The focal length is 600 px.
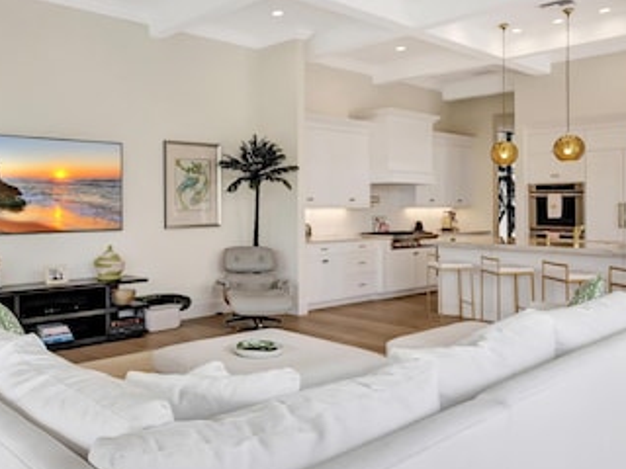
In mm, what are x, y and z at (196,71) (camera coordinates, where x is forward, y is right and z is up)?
(6290, -1278, 1786)

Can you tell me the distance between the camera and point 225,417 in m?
1.39

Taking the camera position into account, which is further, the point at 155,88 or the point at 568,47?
the point at 568,47

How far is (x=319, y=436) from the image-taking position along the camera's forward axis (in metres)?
1.32

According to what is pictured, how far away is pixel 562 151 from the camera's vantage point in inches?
251

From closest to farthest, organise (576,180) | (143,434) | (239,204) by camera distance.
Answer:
1. (143,434)
2. (239,204)
3. (576,180)

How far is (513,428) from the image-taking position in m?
1.67

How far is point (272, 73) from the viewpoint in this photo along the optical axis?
22.2ft

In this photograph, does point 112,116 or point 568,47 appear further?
point 568,47

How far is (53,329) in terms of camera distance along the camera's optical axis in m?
4.80

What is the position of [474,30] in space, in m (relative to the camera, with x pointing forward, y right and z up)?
(6.88, 1.73, 2.27)

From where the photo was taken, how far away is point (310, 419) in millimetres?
1349

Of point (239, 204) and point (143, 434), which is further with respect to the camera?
point (239, 204)

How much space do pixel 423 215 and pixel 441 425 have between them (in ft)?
27.9

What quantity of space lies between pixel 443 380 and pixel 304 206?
5064 mm

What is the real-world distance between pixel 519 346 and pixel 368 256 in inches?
224

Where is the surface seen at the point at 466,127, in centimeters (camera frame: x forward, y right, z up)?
(1035, 244, 178)

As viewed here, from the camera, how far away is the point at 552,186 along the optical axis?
8564 millimetres

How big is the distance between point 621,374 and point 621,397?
8 cm

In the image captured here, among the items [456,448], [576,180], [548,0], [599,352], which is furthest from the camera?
[576,180]

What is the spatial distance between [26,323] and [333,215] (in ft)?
14.7

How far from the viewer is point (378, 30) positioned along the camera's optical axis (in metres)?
6.26

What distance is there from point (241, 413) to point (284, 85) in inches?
223
